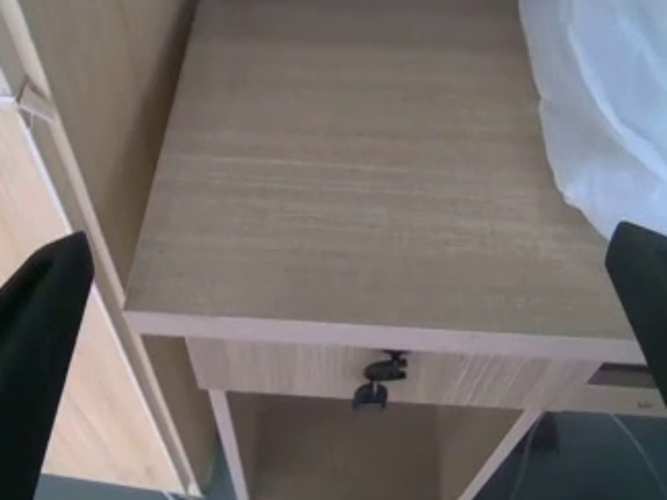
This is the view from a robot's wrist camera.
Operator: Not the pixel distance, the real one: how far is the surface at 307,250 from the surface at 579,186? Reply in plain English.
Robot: Approximately 0.175 m.
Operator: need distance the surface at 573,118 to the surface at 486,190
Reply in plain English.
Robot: Best guess: 0.074 m.
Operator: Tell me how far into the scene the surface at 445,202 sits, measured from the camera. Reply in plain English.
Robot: Roughly 0.470 m.
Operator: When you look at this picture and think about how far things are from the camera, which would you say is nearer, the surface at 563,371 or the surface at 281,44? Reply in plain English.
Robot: The surface at 563,371 is closer to the camera.
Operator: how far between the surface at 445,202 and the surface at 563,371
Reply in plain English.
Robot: Best guess: 0.145 m.
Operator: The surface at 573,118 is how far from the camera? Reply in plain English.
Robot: 0.475 m.
